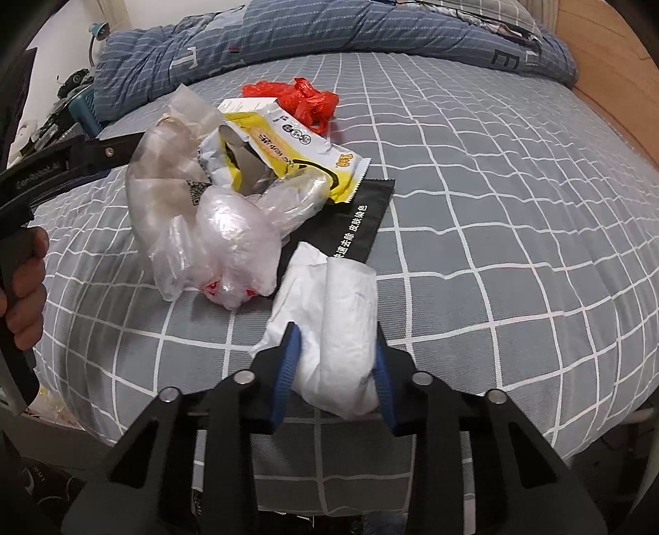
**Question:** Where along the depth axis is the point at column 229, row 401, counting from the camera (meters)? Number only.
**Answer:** 0.063

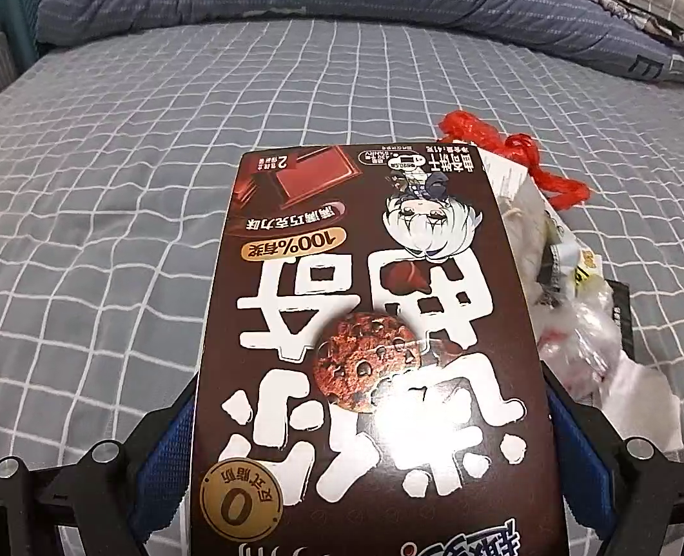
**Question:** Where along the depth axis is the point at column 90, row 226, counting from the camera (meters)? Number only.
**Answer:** 0.314

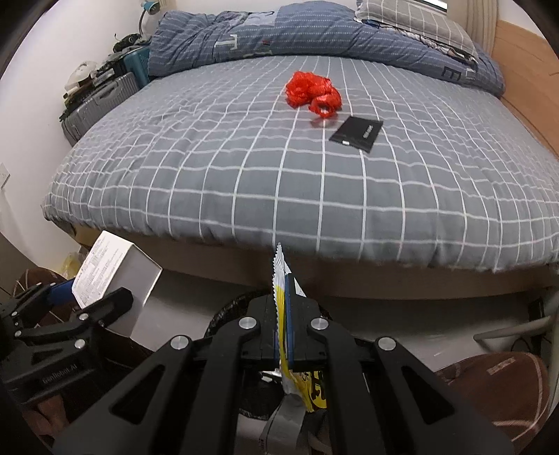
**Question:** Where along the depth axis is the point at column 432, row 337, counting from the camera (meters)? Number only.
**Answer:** 0.525

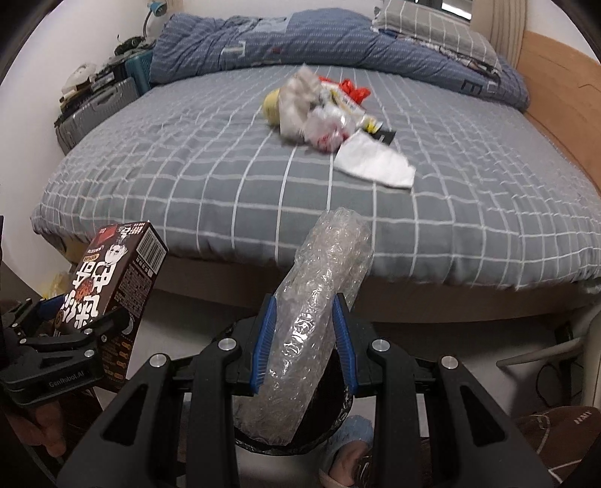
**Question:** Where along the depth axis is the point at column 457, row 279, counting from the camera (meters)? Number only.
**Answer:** 0.230

